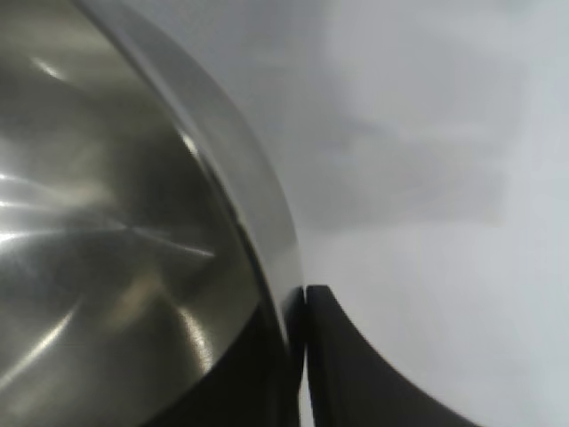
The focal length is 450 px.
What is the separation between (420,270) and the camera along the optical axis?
0.634ft

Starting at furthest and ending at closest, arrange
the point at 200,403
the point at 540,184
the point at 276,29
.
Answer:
the point at 276,29 → the point at 540,184 → the point at 200,403

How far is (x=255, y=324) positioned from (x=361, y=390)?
3.0cm

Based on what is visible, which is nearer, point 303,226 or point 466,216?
point 466,216

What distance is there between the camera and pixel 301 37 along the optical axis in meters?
0.197

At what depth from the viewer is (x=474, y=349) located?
0.190m

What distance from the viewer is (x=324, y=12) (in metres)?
0.192

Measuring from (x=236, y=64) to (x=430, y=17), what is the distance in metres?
0.083

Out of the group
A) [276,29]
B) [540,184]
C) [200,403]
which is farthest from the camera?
[276,29]

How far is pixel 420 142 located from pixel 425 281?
0.058m

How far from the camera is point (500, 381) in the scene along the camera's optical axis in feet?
0.617

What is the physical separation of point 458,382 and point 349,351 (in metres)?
0.134

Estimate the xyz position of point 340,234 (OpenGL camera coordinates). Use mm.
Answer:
(24, -14, -205)

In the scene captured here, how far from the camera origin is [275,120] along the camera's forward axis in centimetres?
20.5

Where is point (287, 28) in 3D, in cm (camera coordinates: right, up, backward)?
(0.0, 7.6, -19.9)

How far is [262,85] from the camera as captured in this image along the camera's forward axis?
20.4 centimetres

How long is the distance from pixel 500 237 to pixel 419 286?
3.8 cm

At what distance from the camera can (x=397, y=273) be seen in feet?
0.648

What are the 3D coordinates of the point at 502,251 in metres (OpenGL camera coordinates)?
(0.084, -0.019, -0.179)

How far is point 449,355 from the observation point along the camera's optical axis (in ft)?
0.638

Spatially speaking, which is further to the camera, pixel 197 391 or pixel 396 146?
pixel 396 146

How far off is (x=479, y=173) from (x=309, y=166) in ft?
0.229
